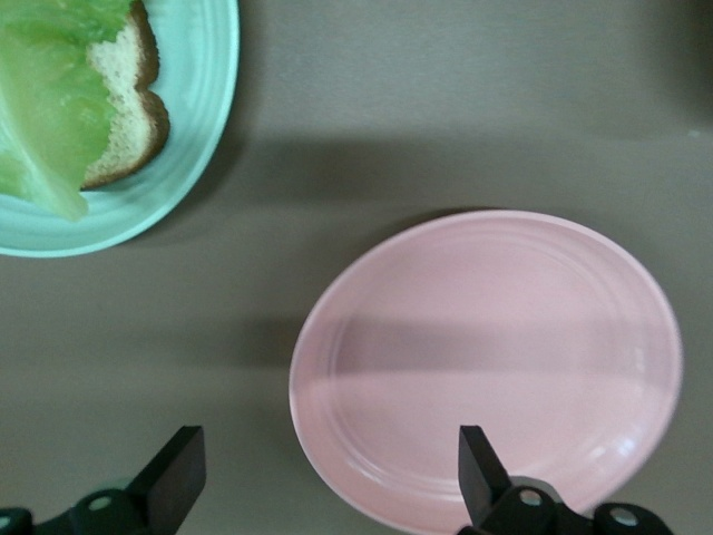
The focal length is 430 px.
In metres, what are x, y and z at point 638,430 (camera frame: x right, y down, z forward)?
(0.149, 0.085, 0.229)

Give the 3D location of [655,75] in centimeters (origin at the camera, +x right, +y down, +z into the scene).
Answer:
(13.3, -8.9, 19.3)

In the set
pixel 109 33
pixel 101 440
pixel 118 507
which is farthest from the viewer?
pixel 101 440

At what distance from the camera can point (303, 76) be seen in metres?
0.195

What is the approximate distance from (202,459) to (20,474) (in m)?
0.214

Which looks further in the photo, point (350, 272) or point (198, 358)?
point (198, 358)

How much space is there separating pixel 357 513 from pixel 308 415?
10.3 centimetres

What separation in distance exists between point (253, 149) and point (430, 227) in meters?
0.092

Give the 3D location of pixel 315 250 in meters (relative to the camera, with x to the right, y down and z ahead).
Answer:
(-0.023, -0.011, 0.223)

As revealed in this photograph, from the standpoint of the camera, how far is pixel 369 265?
0.199 meters

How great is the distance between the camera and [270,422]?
258 mm

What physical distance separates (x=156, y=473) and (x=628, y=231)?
230mm

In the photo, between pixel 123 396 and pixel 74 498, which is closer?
pixel 123 396

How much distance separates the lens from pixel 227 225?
0.219 metres

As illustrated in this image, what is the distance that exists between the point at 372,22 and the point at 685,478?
1.049 feet

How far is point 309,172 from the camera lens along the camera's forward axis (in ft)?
0.689

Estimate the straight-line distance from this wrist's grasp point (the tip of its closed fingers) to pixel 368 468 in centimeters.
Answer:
9.9

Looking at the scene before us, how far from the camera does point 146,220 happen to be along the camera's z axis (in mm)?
189

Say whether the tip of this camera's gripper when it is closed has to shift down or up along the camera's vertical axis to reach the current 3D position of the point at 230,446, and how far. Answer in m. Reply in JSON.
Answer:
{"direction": "down", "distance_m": 0.045}

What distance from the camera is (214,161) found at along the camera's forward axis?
20.9 centimetres

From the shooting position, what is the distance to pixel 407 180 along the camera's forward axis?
0.210m

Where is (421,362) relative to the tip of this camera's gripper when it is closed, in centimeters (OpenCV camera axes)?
(4.4, -1.3, 7.2)

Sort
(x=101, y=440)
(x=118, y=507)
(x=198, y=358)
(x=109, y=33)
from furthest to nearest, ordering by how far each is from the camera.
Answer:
(x=101, y=440)
(x=198, y=358)
(x=109, y=33)
(x=118, y=507)

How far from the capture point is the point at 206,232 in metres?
0.220

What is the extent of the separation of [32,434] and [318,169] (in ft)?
0.790

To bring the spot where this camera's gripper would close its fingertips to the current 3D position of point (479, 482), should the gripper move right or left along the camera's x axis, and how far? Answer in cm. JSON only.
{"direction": "right", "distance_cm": 4.4}

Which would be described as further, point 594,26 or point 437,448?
point 437,448
